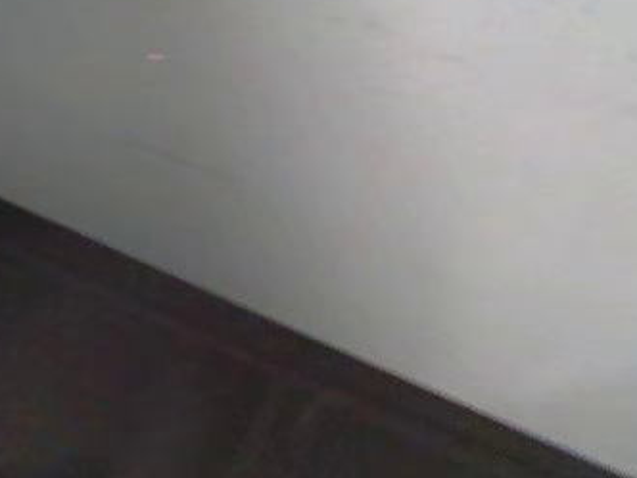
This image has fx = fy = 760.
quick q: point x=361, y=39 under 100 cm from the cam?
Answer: yep
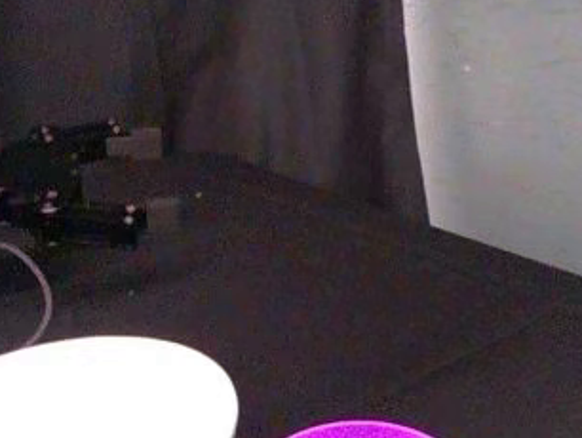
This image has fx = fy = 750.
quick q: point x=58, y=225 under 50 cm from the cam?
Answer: yep
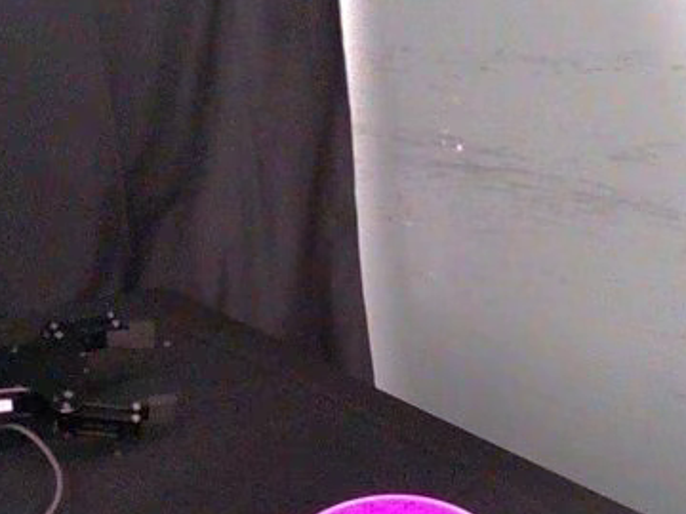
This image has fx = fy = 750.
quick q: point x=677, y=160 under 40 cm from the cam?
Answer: nope
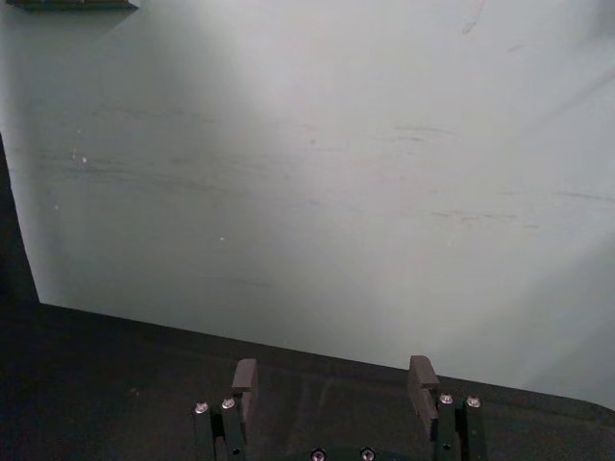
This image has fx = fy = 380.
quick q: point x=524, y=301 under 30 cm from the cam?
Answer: nope
